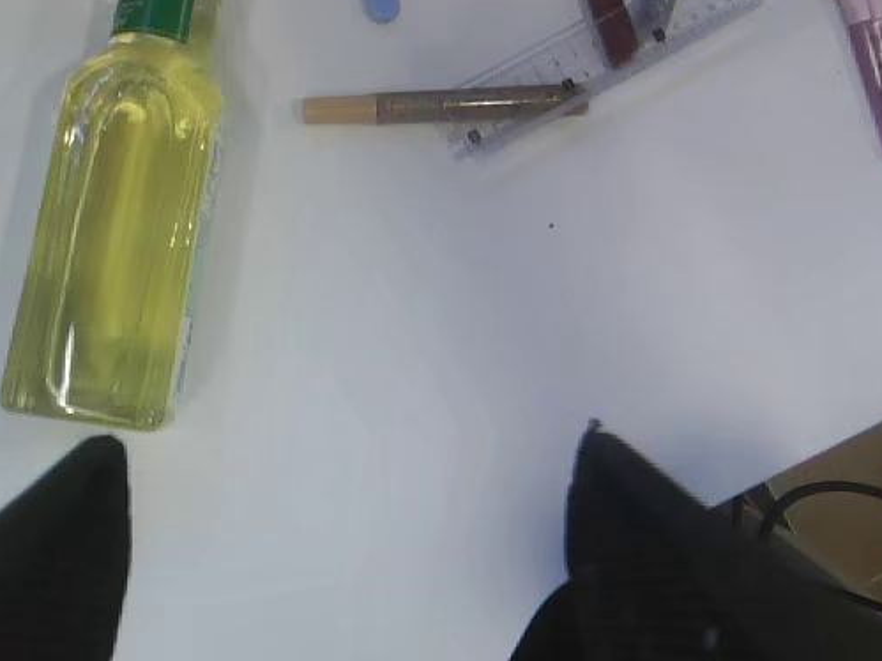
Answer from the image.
tool tip to the bottle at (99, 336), distance please
I need it in mm. -> 204 mm.
